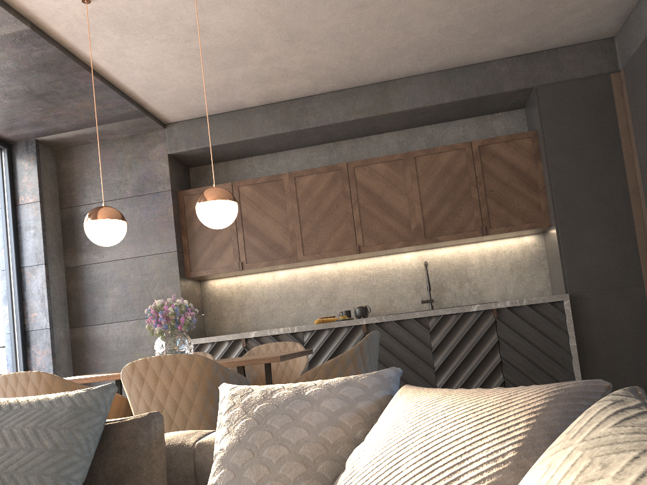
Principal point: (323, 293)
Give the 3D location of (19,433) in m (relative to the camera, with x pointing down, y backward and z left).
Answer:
(0.34, -1.37, 0.75)

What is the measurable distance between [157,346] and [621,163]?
395 cm

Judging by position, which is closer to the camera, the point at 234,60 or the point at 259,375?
the point at 259,375

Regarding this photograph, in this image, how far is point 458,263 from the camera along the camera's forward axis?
530cm

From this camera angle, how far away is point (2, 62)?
155 inches

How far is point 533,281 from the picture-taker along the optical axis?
16.9 feet

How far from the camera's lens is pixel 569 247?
4644 millimetres

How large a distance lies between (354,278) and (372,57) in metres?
2.00

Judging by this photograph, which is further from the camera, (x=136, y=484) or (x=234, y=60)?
(x=234, y=60)

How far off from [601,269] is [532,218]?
0.71 m

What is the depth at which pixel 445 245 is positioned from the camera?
5264 mm

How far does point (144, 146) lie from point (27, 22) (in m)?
1.91

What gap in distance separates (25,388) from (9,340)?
3.06 metres

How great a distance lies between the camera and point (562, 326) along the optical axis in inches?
180

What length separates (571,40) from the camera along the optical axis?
4.67m

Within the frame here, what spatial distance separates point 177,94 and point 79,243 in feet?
5.94

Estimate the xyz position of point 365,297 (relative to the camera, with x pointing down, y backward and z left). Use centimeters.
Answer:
(3, -544, -41)

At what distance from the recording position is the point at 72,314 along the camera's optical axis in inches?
216

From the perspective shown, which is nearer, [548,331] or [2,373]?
[548,331]

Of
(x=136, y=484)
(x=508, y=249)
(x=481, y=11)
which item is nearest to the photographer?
(x=136, y=484)

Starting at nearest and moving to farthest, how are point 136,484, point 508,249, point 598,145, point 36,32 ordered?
point 136,484 < point 36,32 < point 598,145 < point 508,249

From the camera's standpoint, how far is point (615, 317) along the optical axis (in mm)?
4547

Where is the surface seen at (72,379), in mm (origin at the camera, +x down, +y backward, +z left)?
(436, -2840, 1278)
